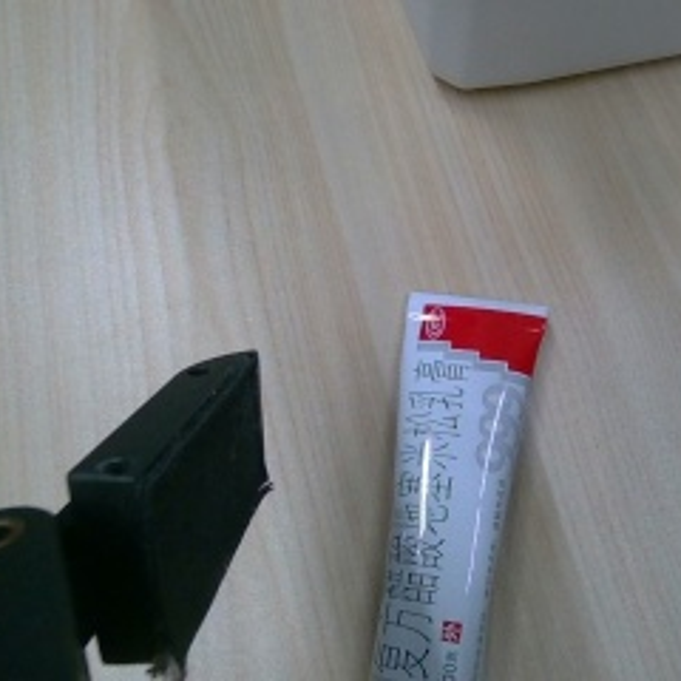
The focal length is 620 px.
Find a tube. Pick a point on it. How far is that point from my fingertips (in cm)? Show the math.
Where the fingertips would meet: pixel (475, 387), depth ≈ 11.2 cm
Tube: pixel (461, 497), depth ≈ 12.6 cm
Ahead = object depth - fingertip depth = 12.6 - 11.2 = 1.4 cm
Right of the fingertips ≈ -0.2 cm
Down from the fingertips ≈ 2.4 cm
Total distance = √(ahead² + right² + down²) = √(1.4² + (-0.2)² + 2.4²) = 2.8 cm
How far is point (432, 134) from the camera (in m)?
0.173
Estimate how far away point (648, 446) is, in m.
0.150
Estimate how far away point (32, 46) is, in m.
0.174
